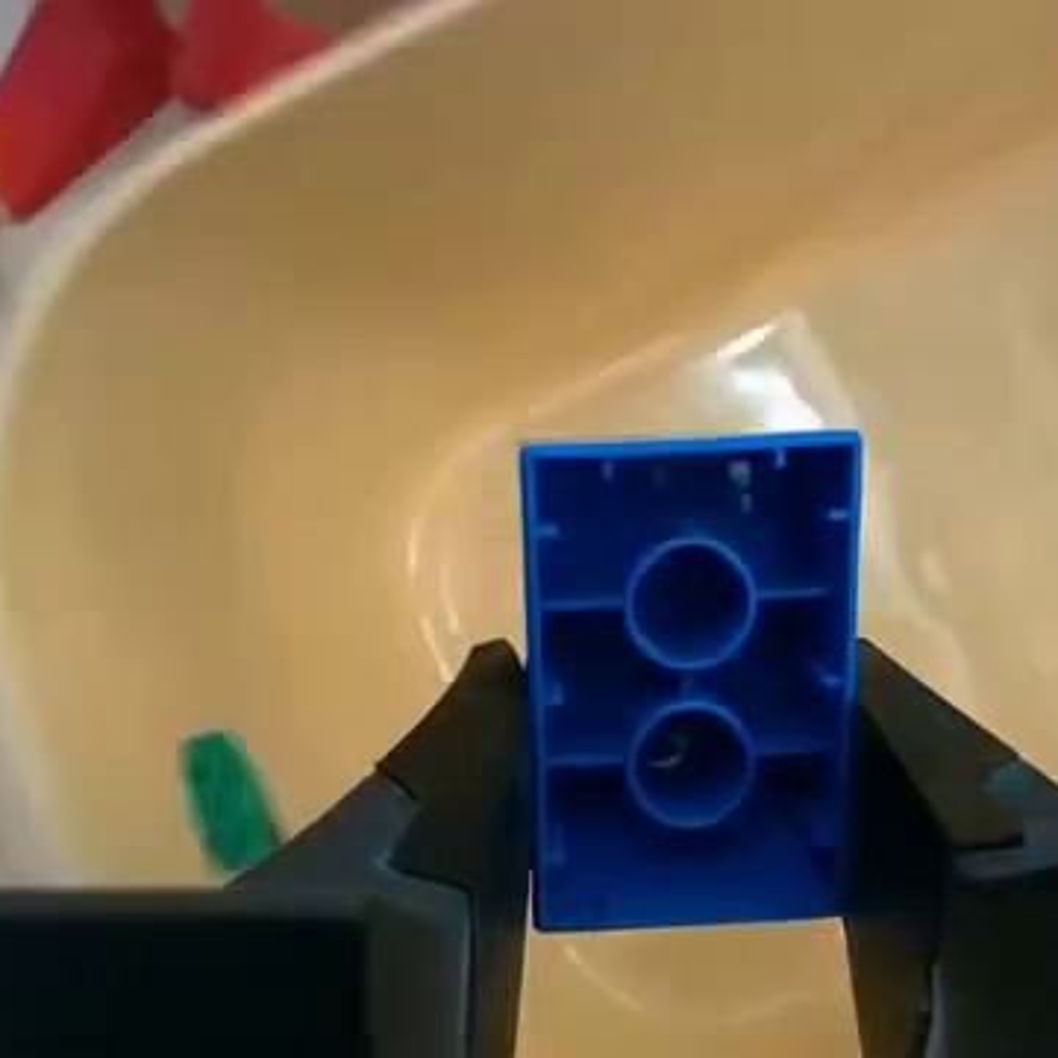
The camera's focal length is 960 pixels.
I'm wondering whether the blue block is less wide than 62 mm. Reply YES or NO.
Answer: YES
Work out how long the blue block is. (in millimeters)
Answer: about 44 mm
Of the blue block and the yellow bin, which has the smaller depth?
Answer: the blue block
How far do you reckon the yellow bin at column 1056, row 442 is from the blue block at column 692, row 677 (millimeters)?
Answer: about 158 mm
